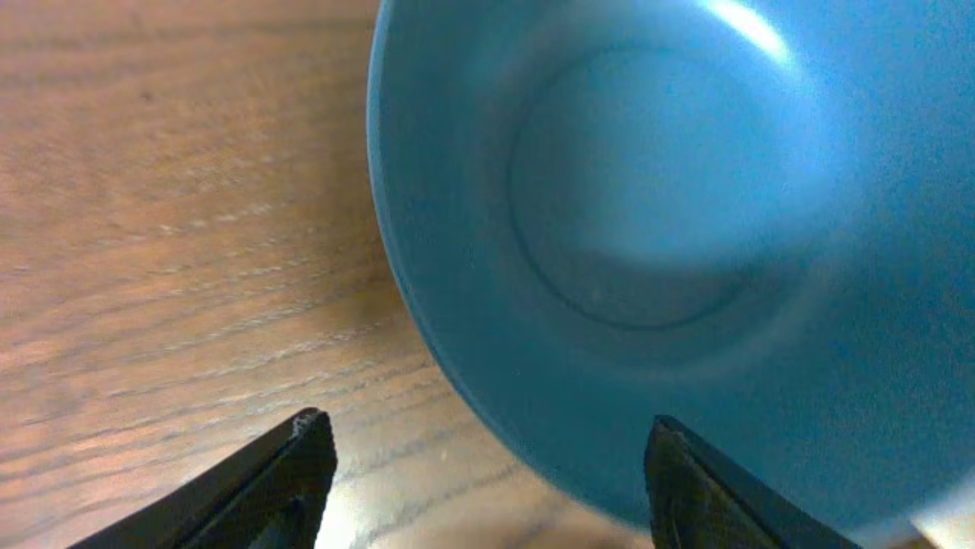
jaw alignment to the blue bowl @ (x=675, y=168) - right by 6.4 cm, then up by 3.4 cm
remaining stroke from the jaw tips to the blue bowl - 9.3 cm
